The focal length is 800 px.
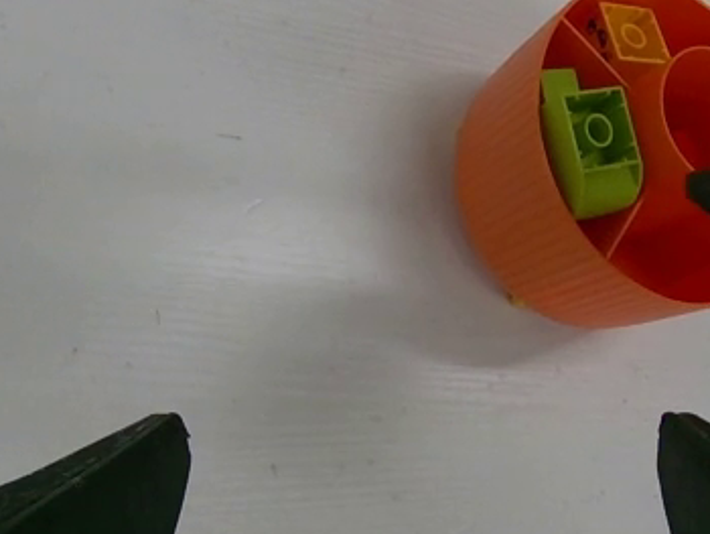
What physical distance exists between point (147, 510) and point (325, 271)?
24.0 centimetres

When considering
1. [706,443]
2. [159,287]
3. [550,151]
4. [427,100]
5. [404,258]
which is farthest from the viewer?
[427,100]

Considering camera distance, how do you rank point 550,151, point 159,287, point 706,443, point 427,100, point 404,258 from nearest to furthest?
point 706,443 → point 550,151 → point 159,287 → point 404,258 → point 427,100

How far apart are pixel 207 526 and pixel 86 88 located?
18.9 cm

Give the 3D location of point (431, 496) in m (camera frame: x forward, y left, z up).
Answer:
(0.361, -0.035, -0.107)

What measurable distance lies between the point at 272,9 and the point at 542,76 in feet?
0.45

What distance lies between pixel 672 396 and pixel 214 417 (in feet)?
0.83

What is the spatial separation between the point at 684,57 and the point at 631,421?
191 mm

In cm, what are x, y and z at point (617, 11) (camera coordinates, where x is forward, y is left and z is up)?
(36.7, -12.2, 11.8)

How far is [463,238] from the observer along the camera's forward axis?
400 mm

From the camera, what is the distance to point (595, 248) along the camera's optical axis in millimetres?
322

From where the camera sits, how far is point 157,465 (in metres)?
0.14

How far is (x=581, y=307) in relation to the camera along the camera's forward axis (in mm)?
353

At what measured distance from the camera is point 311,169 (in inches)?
14.96

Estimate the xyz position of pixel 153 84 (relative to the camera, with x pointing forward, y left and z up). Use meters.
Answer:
(0.364, 0.086, 0.078)

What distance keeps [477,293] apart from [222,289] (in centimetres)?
12.6

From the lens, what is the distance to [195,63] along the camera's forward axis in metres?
0.37

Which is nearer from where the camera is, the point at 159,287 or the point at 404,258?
the point at 159,287

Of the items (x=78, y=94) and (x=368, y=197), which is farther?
(x=368, y=197)

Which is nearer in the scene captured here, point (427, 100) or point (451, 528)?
point (451, 528)

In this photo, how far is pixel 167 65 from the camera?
1.207ft

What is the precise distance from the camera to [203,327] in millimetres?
345

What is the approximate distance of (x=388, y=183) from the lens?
0.39 m
